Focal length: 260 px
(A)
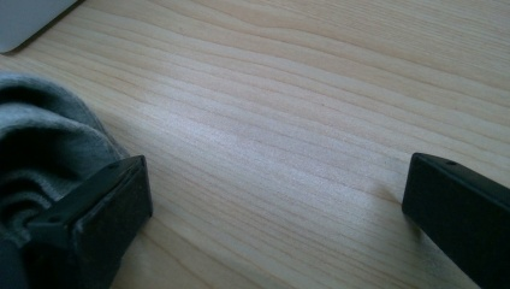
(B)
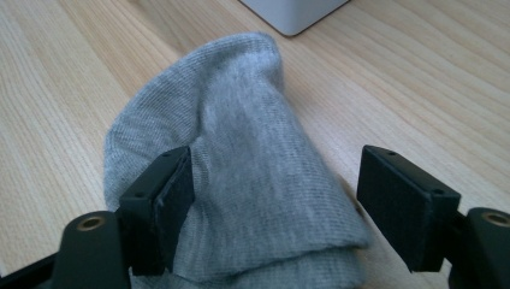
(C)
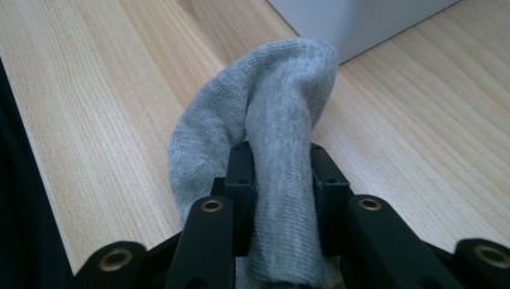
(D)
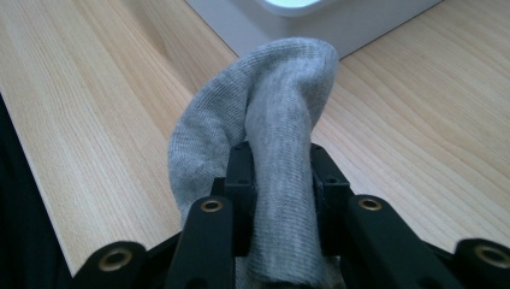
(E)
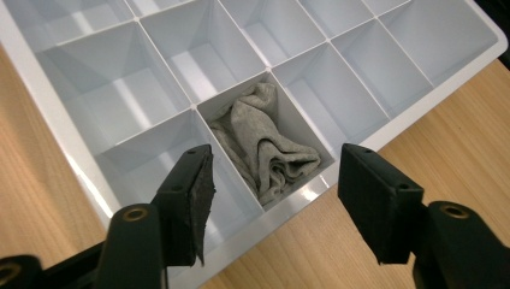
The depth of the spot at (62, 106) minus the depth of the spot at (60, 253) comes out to -0.048 meters.
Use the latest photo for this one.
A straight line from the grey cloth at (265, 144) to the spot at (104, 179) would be 0.090 meters long.
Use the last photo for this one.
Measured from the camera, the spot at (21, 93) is 0.193 meters away.
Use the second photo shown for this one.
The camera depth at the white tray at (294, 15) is 0.129 meters.
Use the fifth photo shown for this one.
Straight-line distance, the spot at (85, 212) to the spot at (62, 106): 0.091 meters.
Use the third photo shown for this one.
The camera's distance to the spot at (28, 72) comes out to 0.162 meters.
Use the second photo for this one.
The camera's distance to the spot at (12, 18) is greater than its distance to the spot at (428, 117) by 0.044 meters.
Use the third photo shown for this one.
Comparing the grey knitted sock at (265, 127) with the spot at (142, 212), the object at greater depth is the spot at (142, 212).
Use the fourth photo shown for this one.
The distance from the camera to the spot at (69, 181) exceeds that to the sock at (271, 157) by 0.087 meters.
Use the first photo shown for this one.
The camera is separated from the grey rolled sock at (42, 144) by 0.077 meters.
